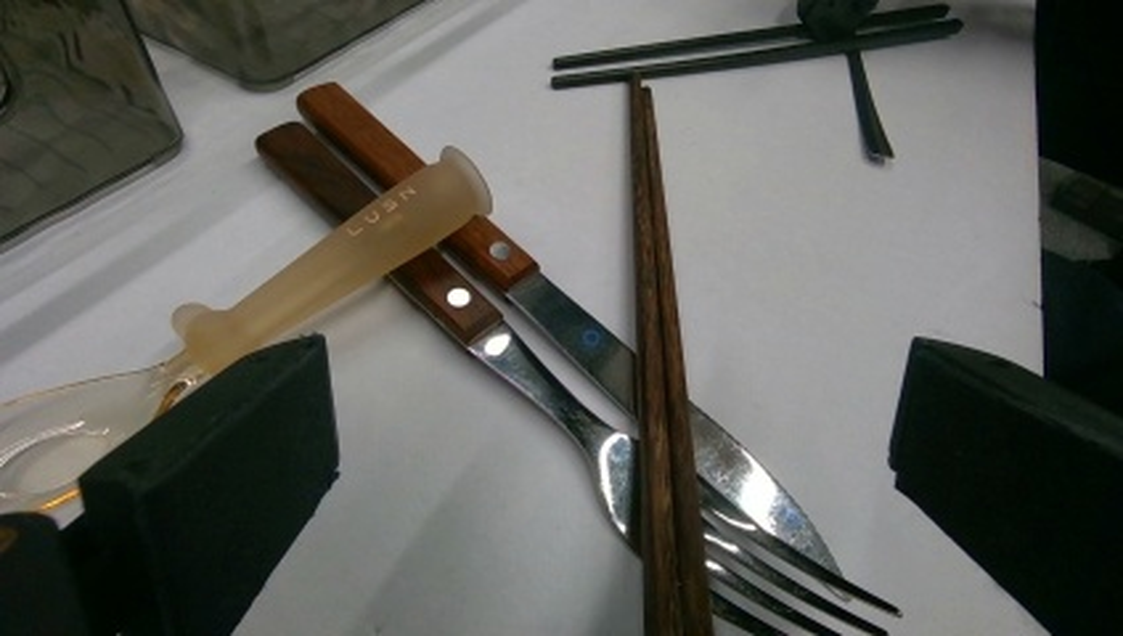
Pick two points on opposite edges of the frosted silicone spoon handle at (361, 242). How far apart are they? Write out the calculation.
True span ≈ 7.8 cm
Opposite edges: (185, 346), (478, 175)
Span in the image = √((478 - 185)² + (346 - 175)²) = 339 px
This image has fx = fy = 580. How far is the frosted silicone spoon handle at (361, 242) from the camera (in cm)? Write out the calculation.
Distance = focal length × true span / span in the image = 580 × 7.8 / 339 = 13.3 cm
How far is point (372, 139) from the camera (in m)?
0.173
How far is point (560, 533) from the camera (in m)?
0.123
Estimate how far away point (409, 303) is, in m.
0.155
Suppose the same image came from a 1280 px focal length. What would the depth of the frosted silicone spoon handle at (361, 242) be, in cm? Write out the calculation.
Distance = focal length × true span / span in the image = 1280 × 7.8 / 339 = 29.5 cm
